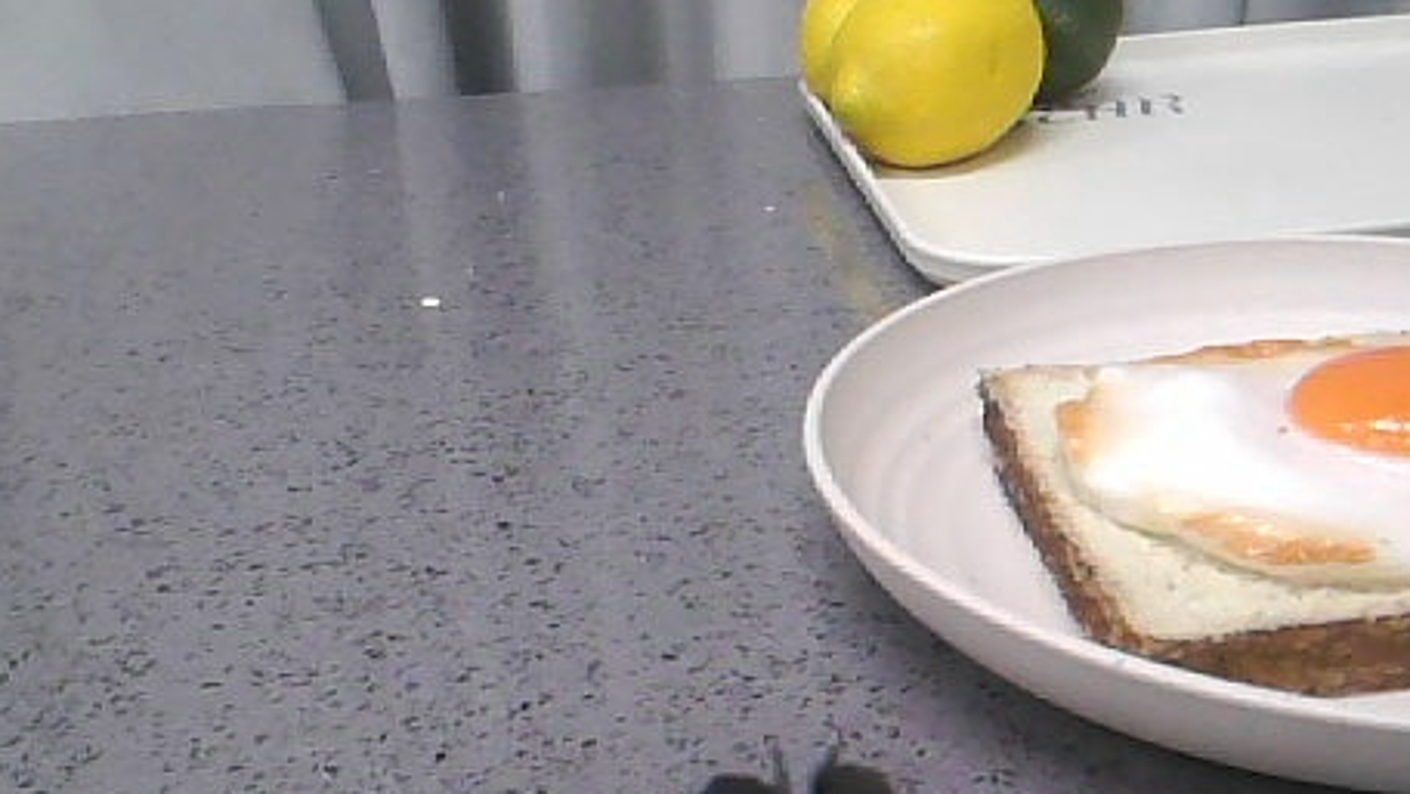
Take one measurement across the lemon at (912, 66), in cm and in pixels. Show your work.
Real size ≈ 7.1 cm
Edges: (830, 66), (1040, 66)
Size in pixels = 1040 − 830 = 210 px
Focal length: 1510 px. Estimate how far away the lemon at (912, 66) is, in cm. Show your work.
Distance from the camera = focal length × real size ÷ size in pixels = 1510 × 7.1 ÷ 210 = 51.1 cm
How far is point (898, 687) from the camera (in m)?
0.25
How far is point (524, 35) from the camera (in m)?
0.66
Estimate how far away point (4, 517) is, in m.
0.33
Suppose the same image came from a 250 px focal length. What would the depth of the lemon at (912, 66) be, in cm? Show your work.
Distance from the camera = focal length × real size ÷ size in pixels = 250 × 7.1 ÷ 210 = 8.5 cm
